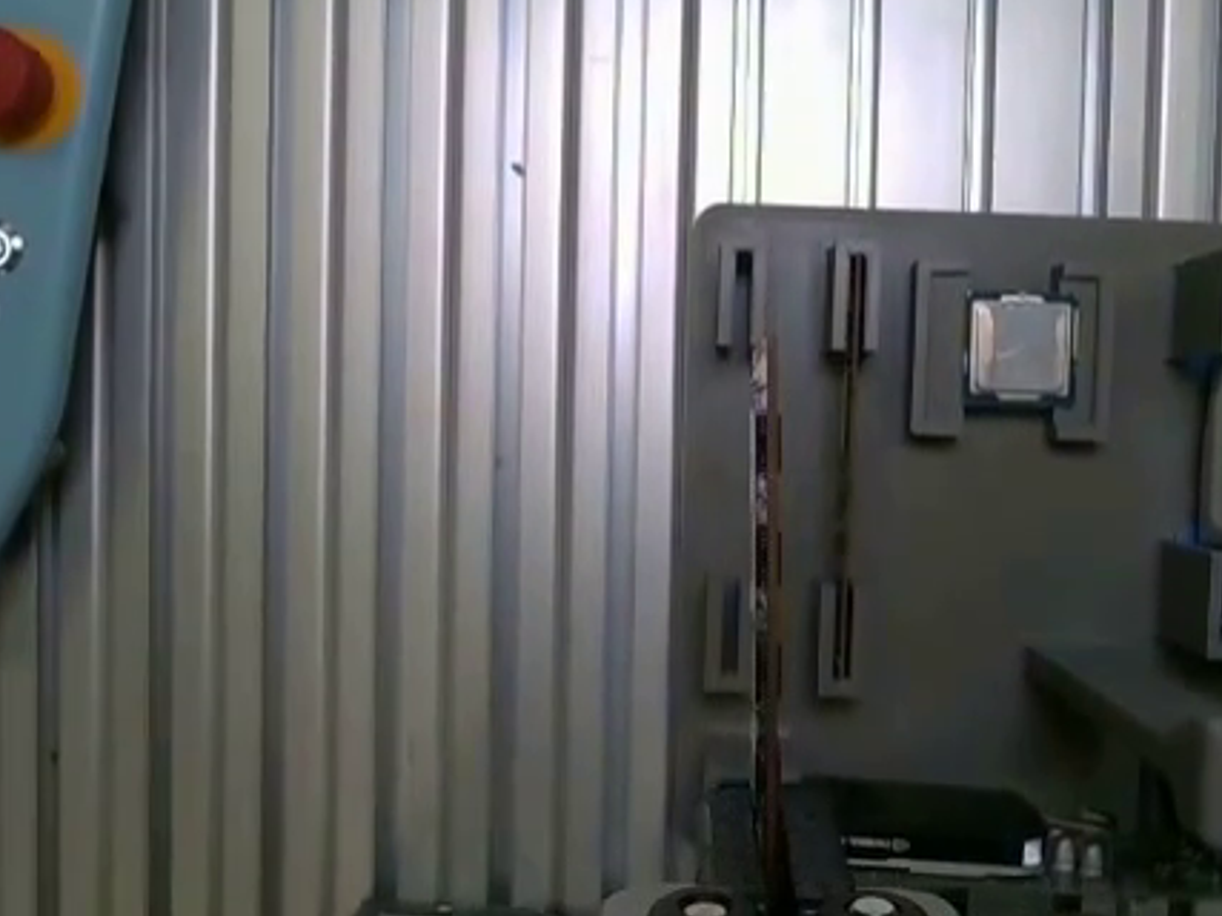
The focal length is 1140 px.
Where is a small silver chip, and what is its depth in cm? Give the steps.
Location: (1020, 336)
Edge pixels: (1021, 296), (1021, 402)
Size in pixels = 402 - 296 = 106 px
True size ≈ 3.4 cm
Distance from the camera = focal length × true size / size in pixels = 1140 × 3.4 / 106 = 36.6 cm
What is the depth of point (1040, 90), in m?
0.377
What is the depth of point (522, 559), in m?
0.384
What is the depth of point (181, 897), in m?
0.389
